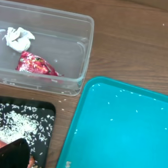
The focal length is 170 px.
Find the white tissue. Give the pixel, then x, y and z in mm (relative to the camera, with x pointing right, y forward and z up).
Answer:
(18,38), at (-180, 509, 128)

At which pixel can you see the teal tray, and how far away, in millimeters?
(152,130), 432 millimeters

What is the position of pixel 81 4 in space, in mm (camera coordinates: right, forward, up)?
(-7, 598, 271)

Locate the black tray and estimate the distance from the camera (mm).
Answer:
[39, 109], 465 mm

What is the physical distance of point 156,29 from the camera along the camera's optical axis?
55.8 cm

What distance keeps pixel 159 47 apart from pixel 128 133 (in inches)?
11.93

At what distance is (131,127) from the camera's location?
438 millimetres

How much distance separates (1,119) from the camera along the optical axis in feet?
1.499

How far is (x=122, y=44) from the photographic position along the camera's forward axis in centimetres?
53.8

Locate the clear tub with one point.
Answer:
[74, 56]

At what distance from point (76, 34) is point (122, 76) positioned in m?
0.183

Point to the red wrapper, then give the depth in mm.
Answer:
[36,64], 490 mm

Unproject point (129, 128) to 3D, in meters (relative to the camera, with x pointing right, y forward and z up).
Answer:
(0.120, 0.437, -0.117)

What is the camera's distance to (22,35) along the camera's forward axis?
51.3 centimetres

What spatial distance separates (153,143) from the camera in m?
0.420

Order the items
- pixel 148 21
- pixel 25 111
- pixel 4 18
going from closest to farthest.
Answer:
pixel 25 111 < pixel 4 18 < pixel 148 21

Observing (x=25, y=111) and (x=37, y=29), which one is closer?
(x=25, y=111)

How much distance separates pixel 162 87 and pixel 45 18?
15.06 inches

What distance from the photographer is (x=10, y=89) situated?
490 millimetres

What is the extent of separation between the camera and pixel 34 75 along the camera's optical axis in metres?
0.394

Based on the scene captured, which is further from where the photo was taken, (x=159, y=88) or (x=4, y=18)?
(x=4, y=18)

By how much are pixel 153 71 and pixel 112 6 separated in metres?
0.276
